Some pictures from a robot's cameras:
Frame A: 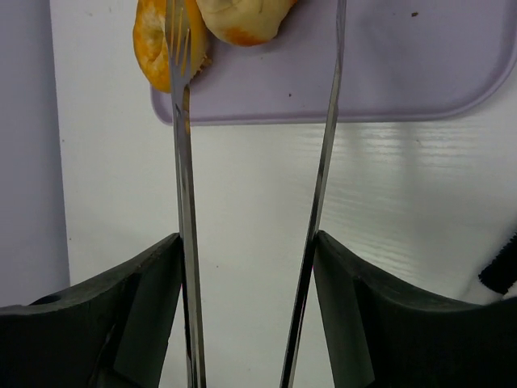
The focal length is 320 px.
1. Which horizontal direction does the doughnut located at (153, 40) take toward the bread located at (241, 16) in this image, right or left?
right
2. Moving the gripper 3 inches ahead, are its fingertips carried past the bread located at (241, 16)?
No.
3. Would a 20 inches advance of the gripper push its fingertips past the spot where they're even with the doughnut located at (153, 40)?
Yes.
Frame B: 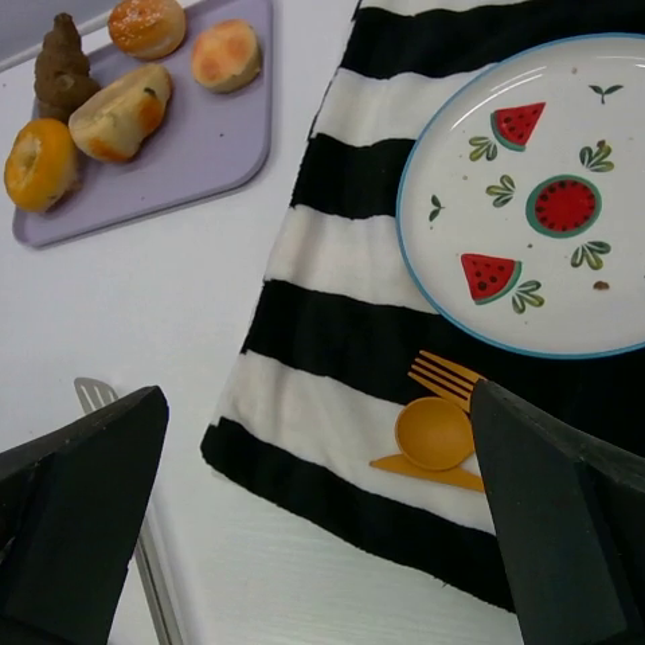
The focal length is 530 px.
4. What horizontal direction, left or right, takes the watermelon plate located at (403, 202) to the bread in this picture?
left
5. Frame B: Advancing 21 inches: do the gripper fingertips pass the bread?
Yes.
